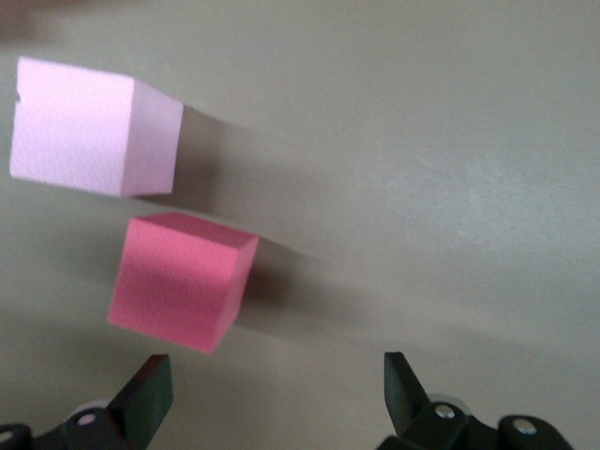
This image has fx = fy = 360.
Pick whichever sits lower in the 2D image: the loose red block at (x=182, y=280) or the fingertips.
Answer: the fingertips
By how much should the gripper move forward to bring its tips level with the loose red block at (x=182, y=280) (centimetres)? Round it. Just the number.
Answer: 3
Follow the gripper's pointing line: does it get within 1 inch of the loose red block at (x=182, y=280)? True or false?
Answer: false
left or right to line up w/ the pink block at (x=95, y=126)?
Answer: left
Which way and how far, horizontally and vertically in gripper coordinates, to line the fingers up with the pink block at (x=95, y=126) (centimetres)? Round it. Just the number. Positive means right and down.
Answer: [-9, -11]
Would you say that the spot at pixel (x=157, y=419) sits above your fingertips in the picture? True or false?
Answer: false
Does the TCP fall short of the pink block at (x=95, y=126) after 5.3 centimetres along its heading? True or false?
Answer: false
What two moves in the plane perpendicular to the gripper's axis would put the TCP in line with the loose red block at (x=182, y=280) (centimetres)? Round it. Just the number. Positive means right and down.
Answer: [-5, -3]
